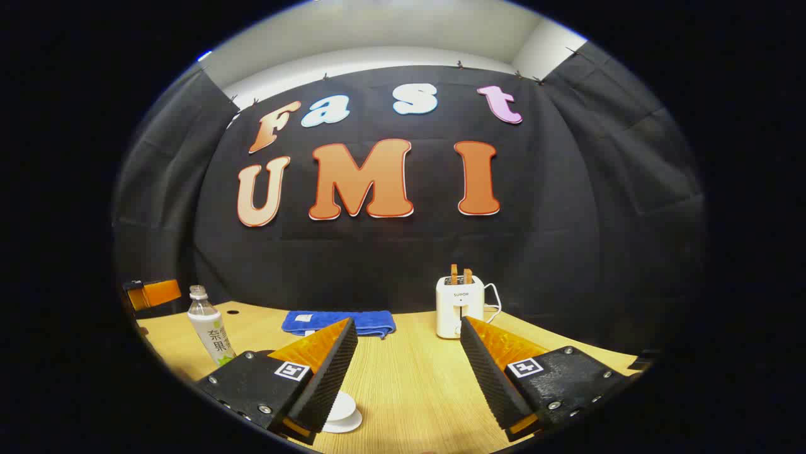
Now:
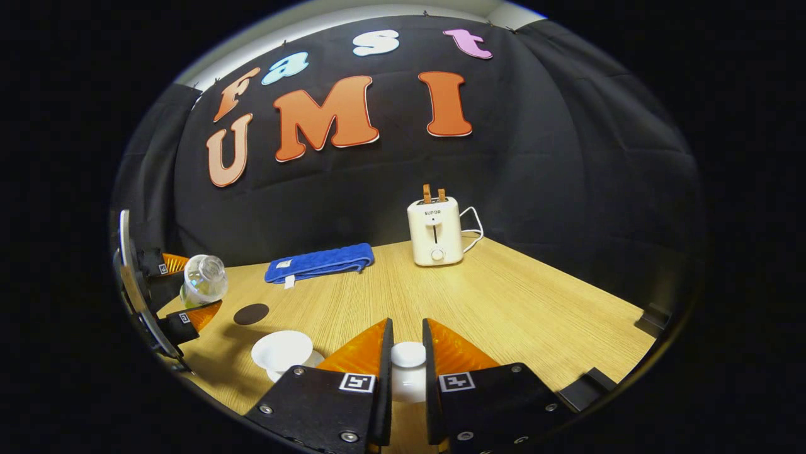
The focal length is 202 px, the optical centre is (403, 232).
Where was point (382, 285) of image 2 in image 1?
[406, 352]
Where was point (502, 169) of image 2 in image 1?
[523, 245]
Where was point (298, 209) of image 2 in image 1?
[325, 268]
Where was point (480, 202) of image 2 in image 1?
[500, 279]
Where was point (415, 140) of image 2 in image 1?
[446, 217]
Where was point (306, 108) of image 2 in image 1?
[345, 167]
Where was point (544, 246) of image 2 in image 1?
[557, 317]
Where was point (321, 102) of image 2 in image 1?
[360, 163]
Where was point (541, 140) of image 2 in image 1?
[561, 216]
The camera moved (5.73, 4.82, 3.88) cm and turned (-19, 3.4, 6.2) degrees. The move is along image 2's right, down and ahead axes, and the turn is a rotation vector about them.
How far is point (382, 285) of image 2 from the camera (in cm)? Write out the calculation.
Match in image 1: (406, 352)
Lens distortion: too large to triangulate
Depth ≈ 46.2 cm
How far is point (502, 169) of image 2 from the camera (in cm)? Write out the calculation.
Match in image 1: (523, 245)
Lens distortion: too large to triangulate
Depth ≈ 72.9 cm
